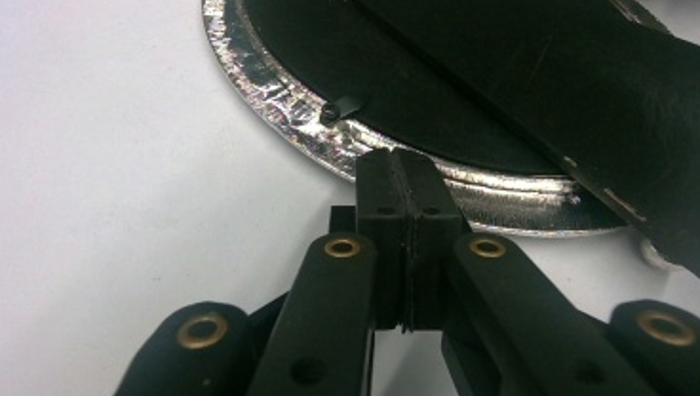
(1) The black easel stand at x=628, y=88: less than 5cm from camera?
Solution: no
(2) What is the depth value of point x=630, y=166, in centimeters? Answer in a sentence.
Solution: Seen from the camera, point x=630, y=166 lies at a depth of 10cm.
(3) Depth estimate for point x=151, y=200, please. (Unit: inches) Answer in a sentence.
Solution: In camera coordinates, point x=151, y=200 has a depth of 5in.
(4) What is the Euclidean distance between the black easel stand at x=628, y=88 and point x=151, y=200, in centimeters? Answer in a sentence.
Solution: The real-world distance between the black easel stand at x=628, y=88 and point x=151, y=200 is approximately 13cm.
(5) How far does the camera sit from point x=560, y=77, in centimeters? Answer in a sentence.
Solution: From where the picture was taken, point x=560, y=77 is about 11cm away.
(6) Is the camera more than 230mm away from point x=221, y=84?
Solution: no
